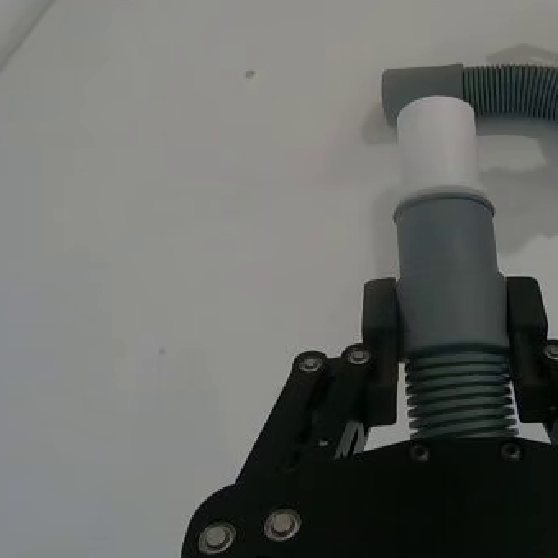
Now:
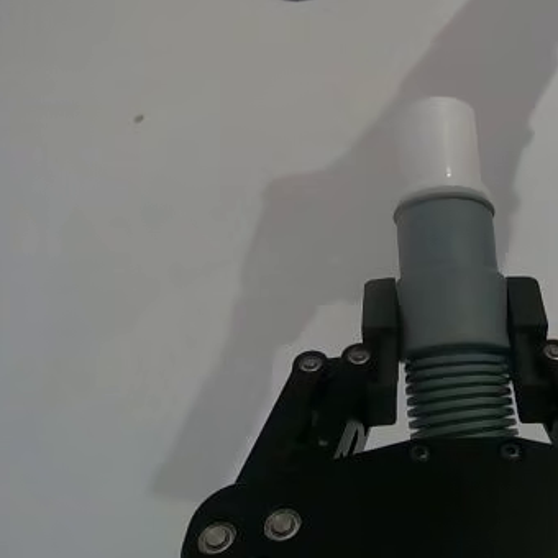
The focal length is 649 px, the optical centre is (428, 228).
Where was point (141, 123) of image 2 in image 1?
[254, 80]
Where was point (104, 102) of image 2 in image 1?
[217, 52]
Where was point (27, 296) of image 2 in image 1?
[120, 243]
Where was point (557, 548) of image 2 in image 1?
on the gripper
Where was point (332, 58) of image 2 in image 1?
[461, 38]
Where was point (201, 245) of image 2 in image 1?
[302, 218]
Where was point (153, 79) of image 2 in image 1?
[270, 34]
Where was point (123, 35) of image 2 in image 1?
out of view
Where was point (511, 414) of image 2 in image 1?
on the gripper
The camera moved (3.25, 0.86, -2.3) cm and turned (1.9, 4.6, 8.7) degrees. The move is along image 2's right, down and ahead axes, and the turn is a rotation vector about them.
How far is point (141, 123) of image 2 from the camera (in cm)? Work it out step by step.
Match in image 1: (254, 80)
Lens distortion: small
With the camera's turn undone = (254, 80) rotated by (-1.9, -4.6, -8.7) degrees = (179, 131)
Shift in x = 179 - 141 = 38 px
Pixels from centre = 179 - 428 = -249 px
Depth = (focal length * move right - pixels from centre * move ahead) / shift = (649 * 3.25 - (-249) * (-2.3)) / 38 = (2109.25 - 572.7) / 38 = 1536.55 / 38 = 40.4 cm
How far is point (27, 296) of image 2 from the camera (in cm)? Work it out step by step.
Match in image 1: (120, 243)
Lens distortion: too large to triangulate
Estimated depth ~ 34.1 cm
